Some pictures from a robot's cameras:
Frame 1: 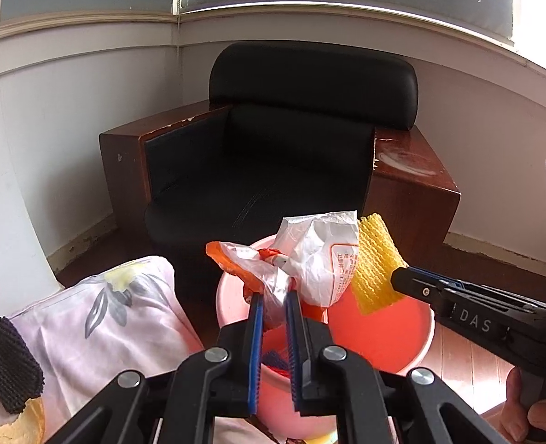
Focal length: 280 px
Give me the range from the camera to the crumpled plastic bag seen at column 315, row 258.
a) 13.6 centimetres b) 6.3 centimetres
a
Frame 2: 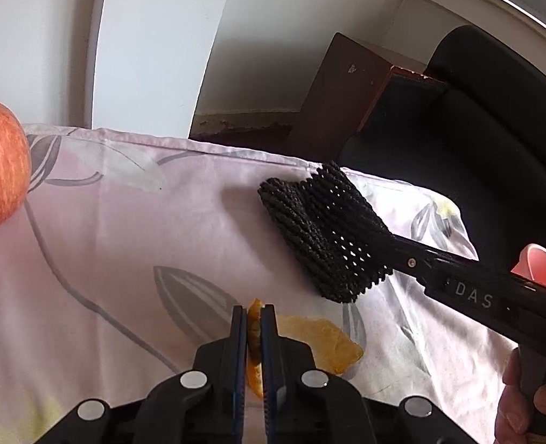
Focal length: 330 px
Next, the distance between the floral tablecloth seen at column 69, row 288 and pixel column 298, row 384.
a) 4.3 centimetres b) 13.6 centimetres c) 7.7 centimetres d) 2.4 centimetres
b
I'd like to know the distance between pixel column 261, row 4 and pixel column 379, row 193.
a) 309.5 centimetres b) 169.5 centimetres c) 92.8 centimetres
c
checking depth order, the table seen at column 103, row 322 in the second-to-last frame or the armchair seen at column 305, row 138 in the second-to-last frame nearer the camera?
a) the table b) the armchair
a
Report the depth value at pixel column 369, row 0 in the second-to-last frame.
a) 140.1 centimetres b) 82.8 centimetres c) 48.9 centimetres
b
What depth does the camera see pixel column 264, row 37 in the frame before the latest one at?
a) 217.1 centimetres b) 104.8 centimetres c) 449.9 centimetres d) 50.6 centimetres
b
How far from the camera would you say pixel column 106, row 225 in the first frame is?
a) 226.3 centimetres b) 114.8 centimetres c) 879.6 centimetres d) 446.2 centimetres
b
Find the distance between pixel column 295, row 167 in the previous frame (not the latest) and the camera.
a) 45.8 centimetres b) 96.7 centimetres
b
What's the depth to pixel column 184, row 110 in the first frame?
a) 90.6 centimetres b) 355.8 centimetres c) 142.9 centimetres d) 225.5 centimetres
a
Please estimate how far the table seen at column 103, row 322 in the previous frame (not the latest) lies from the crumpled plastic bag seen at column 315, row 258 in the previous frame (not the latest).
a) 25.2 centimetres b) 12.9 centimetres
a
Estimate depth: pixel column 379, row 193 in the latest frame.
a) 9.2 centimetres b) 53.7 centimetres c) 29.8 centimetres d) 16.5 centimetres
c
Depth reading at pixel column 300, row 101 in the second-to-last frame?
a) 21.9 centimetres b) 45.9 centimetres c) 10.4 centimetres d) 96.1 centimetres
d
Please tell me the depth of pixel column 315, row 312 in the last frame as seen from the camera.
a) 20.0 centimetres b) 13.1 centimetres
a
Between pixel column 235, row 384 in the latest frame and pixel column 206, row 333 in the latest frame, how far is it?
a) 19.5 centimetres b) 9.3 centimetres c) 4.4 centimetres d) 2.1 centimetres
b
